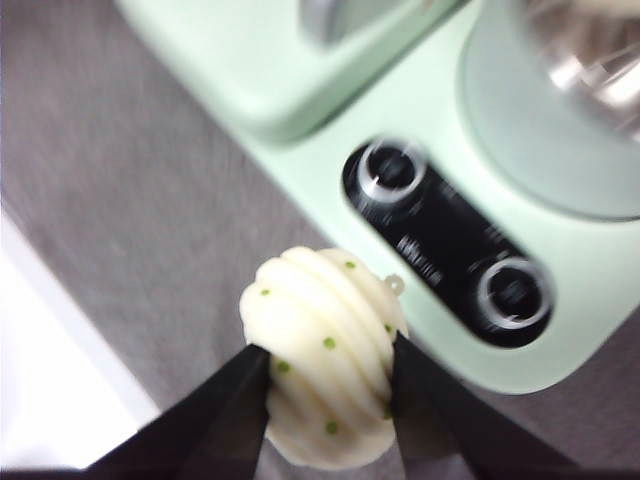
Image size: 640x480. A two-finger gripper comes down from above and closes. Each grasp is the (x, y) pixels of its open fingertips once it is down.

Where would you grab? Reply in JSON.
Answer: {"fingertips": [[482, 350], [523, 242]]}

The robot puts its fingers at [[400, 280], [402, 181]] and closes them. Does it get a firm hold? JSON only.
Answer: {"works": false, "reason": "finger_hits_object"}

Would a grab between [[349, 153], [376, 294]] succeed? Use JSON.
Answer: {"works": false, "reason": "slips"}

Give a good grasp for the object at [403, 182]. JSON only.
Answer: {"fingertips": [[383, 232], [392, 128]]}

